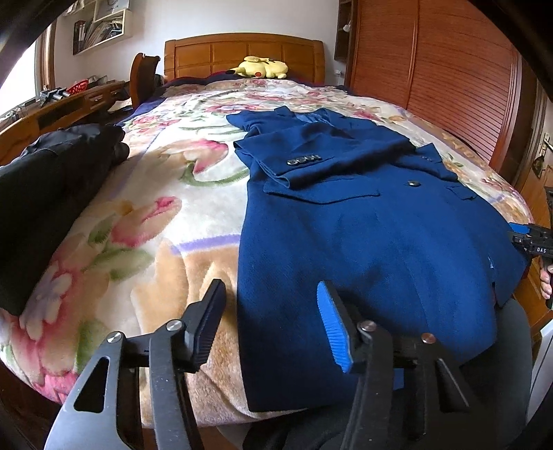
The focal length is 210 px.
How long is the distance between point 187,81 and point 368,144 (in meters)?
1.52

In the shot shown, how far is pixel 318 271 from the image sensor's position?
0.13 m

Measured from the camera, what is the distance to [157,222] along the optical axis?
183 mm

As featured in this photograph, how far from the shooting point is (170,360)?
0.05 metres

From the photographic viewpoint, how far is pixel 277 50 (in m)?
1.35

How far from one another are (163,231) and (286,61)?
1.97 metres

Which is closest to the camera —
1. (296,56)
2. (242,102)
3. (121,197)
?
(121,197)

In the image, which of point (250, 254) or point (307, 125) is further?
point (307, 125)

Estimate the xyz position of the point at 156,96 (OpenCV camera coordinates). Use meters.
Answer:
(-0.750, -0.886, 1.029)

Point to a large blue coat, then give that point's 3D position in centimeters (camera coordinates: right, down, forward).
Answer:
[363, 242], at (7.4, 0.8, 16.1)

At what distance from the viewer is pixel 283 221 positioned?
170 mm

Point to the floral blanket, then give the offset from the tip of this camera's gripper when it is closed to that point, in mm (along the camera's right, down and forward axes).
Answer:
(145,222), offset (-123, -45, 52)

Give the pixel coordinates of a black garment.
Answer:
[45,194]

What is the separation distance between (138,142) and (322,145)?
404 mm

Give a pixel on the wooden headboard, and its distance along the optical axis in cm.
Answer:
(242,52), 130.6 cm

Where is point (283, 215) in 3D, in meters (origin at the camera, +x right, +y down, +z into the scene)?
(0.010, -0.014, 0.176)

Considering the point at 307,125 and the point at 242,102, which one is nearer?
the point at 307,125

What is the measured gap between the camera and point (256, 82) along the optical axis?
1.24 m

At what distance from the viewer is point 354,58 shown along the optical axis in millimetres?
1206

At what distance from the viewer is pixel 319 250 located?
150mm

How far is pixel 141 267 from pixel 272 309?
0.11 m
